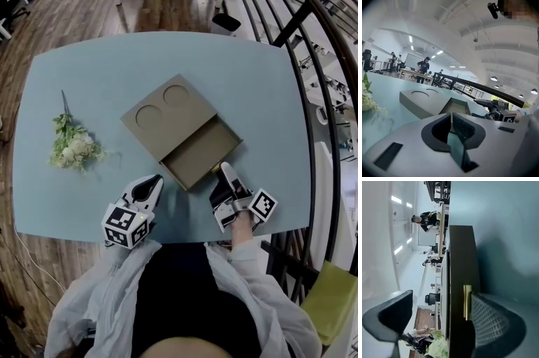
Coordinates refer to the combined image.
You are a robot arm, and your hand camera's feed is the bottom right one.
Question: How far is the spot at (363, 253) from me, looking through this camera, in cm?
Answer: approximately 215.7 centimeters

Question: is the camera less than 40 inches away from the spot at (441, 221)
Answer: no

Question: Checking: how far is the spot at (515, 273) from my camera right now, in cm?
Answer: approximately 8.9 centimeters

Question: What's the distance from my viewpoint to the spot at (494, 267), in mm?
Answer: approximately 127 millimeters

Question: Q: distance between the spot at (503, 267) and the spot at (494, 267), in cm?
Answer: approximately 2.0 centimeters

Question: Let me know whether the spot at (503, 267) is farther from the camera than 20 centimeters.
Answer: no

